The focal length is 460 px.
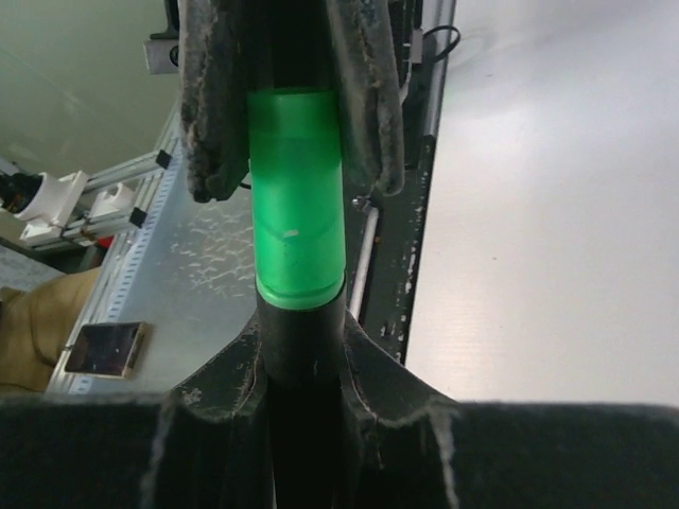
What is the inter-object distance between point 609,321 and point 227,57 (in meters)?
0.33

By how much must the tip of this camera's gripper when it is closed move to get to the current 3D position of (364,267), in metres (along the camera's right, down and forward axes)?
(0.035, -0.004, 0.304)

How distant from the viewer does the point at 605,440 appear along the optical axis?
3.4 centimetres

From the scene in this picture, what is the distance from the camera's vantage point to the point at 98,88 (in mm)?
1577

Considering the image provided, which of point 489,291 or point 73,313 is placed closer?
point 489,291

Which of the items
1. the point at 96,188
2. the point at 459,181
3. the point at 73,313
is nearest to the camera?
the point at 459,181

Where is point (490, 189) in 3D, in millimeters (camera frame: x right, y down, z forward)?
(136, -59, 423)

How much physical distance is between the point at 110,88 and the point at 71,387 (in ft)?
4.29

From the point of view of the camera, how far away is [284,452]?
92 mm

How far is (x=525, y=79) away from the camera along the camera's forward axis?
46.3 centimetres

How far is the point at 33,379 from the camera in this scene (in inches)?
33.75

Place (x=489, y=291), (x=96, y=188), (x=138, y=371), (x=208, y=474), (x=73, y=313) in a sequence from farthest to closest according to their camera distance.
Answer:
(x=96, y=188) > (x=73, y=313) > (x=138, y=371) > (x=489, y=291) > (x=208, y=474)

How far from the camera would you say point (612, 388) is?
0.30 metres

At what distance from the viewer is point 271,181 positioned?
2.91 inches

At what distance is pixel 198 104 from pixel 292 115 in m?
0.01

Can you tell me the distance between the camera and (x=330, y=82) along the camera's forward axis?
7.1 cm

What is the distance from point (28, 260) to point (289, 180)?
2.02m

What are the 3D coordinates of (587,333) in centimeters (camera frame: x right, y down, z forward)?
(17.0, 5.4, 32.5)

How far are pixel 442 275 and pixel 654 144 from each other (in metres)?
0.19

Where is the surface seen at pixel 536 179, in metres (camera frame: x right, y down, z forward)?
(0.168, -0.064, 0.404)

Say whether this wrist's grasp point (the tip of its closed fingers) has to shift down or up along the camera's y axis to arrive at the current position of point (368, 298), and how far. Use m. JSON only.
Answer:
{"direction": "down", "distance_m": 0.025}

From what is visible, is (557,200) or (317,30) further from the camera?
(557,200)

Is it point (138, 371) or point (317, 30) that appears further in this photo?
point (138, 371)

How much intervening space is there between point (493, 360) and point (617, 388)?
7.9 cm

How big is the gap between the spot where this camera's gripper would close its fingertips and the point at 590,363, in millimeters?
251

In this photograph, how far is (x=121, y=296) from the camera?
67.5 cm

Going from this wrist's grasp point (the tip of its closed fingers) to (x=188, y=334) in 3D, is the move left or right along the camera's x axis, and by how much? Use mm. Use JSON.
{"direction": "left", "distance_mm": 174}
